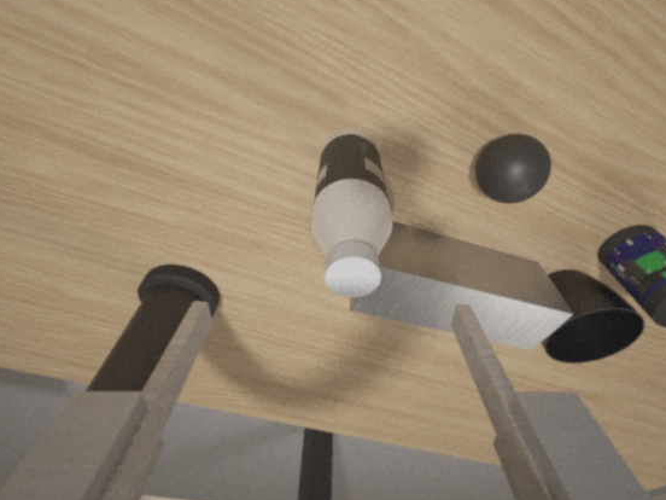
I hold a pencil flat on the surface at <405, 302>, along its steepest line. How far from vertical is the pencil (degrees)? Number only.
90
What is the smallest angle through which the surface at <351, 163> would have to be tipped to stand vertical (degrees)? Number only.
0
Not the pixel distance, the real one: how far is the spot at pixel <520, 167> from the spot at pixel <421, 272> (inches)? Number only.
4.4
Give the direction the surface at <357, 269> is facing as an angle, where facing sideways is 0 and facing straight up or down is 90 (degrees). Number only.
90
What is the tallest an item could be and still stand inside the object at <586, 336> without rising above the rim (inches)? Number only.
2.6
